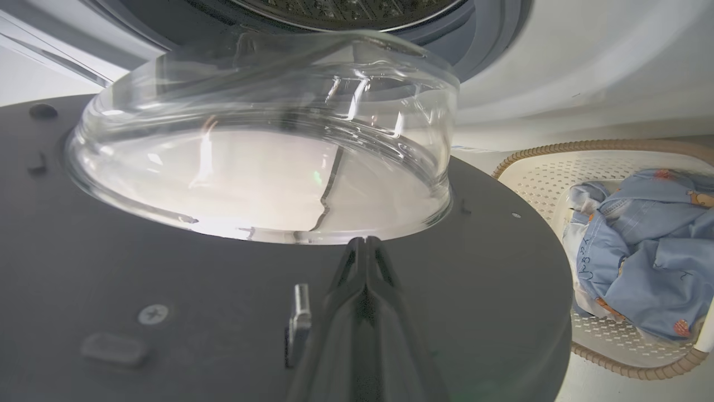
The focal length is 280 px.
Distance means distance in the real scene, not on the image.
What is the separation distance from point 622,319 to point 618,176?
0.19 metres

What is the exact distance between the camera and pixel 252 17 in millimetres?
285

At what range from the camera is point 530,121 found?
1.083 ft

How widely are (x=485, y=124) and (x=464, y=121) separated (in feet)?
0.09

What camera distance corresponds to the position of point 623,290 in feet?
1.01

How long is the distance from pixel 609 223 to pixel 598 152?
102 mm

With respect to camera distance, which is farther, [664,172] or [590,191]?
[590,191]

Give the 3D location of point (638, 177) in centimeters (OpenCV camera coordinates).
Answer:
(36.6, -2.8, 34.2)

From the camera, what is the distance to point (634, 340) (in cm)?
29.8

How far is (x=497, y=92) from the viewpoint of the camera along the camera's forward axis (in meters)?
0.29

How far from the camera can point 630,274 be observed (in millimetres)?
301

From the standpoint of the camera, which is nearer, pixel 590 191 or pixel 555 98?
pixel 555 98

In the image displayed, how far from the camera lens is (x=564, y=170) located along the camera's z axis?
39.3 cm

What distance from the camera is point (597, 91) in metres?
0.23

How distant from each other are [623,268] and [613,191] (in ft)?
0.48

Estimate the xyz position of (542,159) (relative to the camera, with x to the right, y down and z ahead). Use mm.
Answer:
(271, -58, 396)

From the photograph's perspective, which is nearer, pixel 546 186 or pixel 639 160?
pixel 639 160

